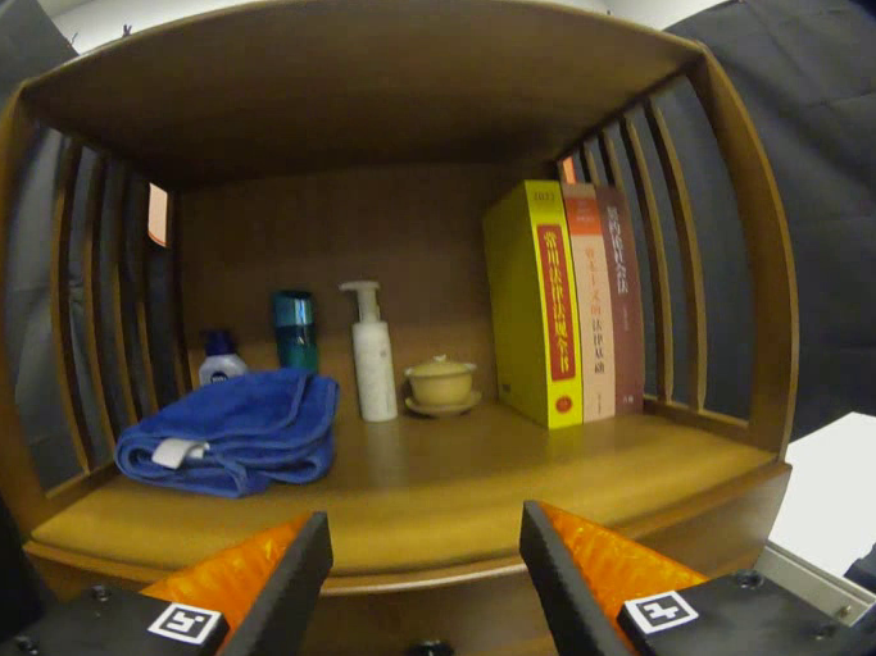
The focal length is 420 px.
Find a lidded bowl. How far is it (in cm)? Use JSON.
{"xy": [441, 385], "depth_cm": 46.7}
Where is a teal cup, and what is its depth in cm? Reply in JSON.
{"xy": [294, 329], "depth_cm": 48.1}
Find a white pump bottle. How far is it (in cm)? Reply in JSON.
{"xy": [372, 352], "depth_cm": 49.7}
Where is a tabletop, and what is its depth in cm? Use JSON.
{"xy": [461, 500], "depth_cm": 26.2}
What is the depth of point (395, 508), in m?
0.258
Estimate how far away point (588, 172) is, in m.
0.454
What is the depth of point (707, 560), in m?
0.203
